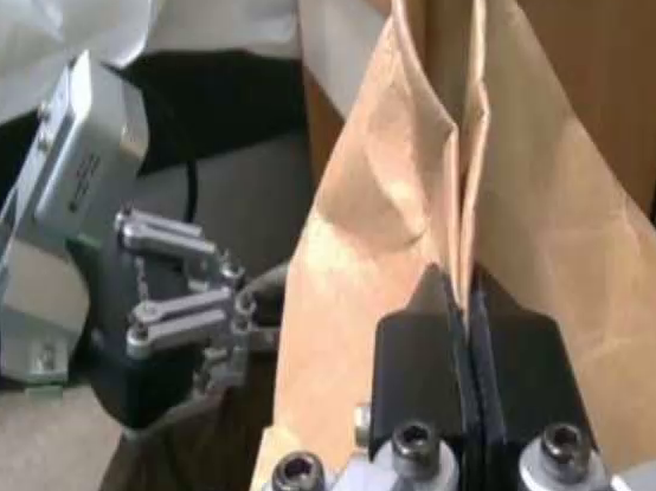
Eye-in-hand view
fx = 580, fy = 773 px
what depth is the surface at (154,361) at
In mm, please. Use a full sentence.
From where the picture was taken, the surface at (154,361) is about 258 mm away.
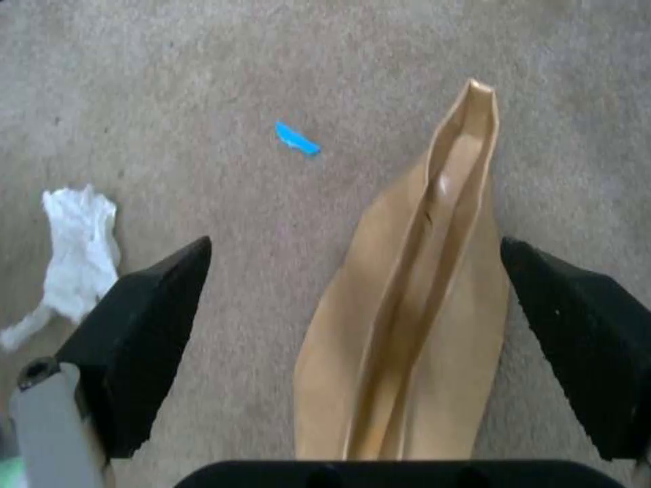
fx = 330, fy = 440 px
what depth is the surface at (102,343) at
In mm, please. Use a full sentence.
From where the picture was taken, the surface at (102,343) is about 72 mm away.
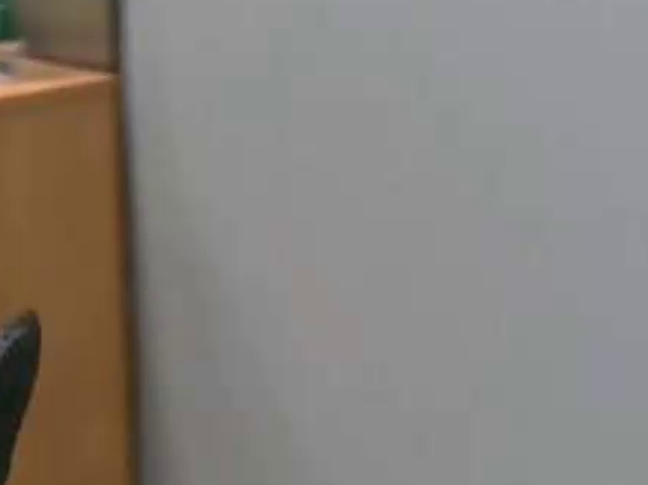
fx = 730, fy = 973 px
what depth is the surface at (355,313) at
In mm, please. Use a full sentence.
From where the picture was taken, the surface at (355,313) is about 576 mm away.
